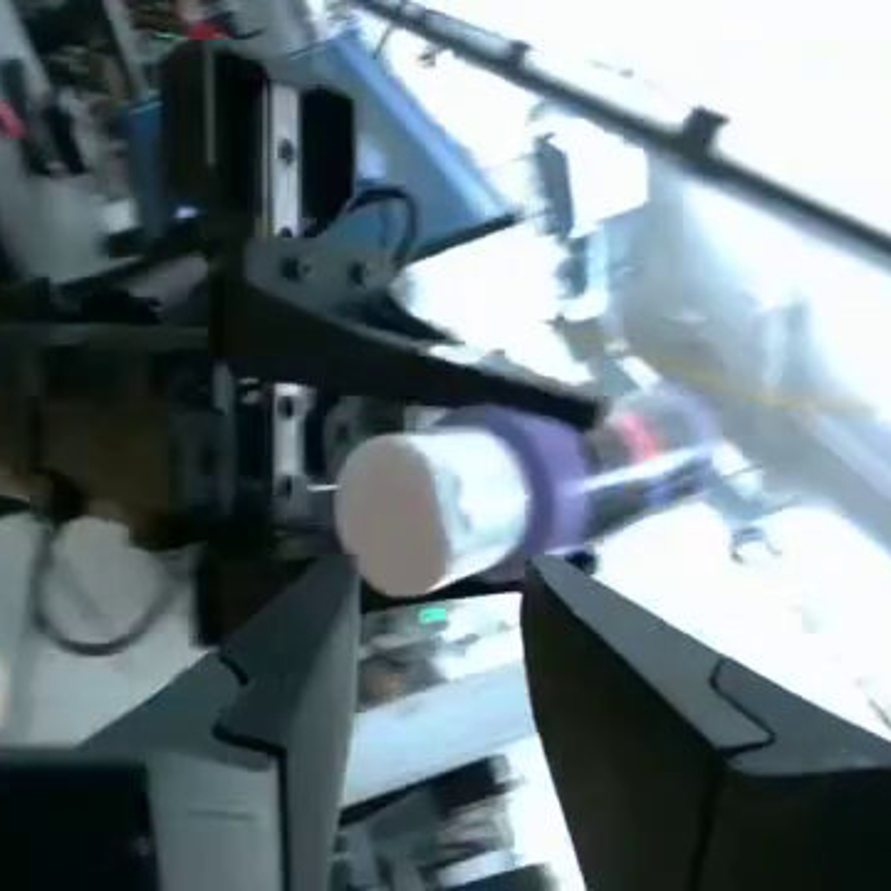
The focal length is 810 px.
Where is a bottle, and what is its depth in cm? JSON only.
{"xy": [491, 491], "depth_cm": 14.4}
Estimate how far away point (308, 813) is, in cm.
7.2
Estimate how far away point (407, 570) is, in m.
0.143
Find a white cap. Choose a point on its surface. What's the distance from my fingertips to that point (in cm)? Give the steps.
Where the fingertips would meet: at (445, 587), depth ≈ 10.9 cm
White cap: at (429, 496), depth ≈ 13.7 cm
Ahead = object depth - fingertip depth = 13.7 - 10.9 = 2.8 cm
Right of the fingertips ≈ 0.0 cm
Down from the fingertips ≈ -1.1 cm
Total distance = sqrt(ahead^2 + right^2 + down^2) = sqrt(2.8^2 + 0.0^2 + (-1.1)^2) = 3.0 cm
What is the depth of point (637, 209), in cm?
437.9
